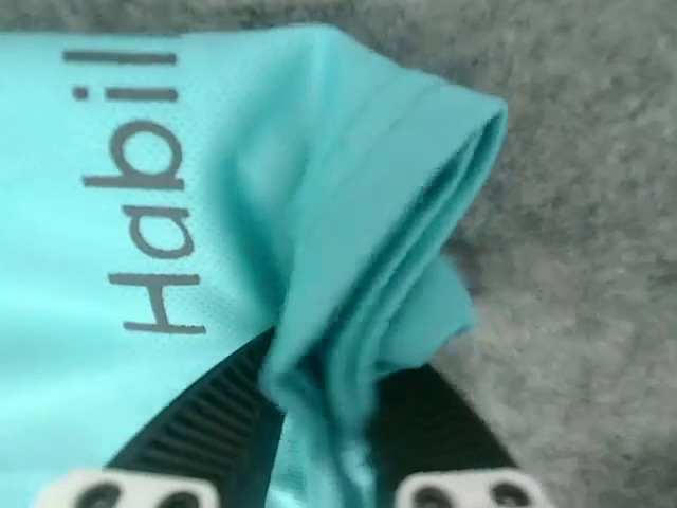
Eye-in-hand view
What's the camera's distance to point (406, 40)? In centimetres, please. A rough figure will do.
I'd estimate 9 cm.
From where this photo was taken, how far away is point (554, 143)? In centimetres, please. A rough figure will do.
Point (554, 143) sits about 10 cm away.
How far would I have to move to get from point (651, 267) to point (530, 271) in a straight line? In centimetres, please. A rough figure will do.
Just about 3 cm.
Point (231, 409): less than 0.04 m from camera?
no
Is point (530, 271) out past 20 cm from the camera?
no
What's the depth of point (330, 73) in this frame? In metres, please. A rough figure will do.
About 0.09 m.
